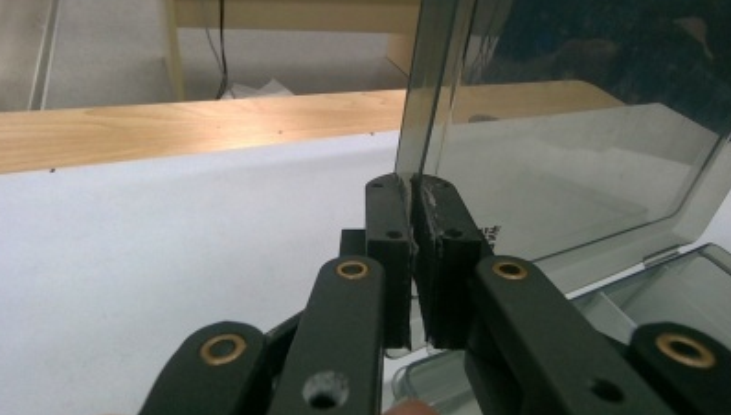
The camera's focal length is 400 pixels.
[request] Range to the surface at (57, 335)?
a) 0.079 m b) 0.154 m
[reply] b
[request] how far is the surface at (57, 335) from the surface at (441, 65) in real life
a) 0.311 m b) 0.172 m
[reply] b
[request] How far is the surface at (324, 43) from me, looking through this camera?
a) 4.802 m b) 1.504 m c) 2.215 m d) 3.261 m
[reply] c
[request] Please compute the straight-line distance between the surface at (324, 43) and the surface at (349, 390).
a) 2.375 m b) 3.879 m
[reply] a
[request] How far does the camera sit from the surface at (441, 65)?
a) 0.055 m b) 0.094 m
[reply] b
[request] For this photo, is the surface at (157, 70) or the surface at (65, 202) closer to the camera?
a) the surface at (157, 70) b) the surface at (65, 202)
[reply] b
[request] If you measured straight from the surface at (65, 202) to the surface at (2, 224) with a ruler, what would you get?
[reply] 0.026 m.
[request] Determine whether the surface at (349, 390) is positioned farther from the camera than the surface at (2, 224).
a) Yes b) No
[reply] b
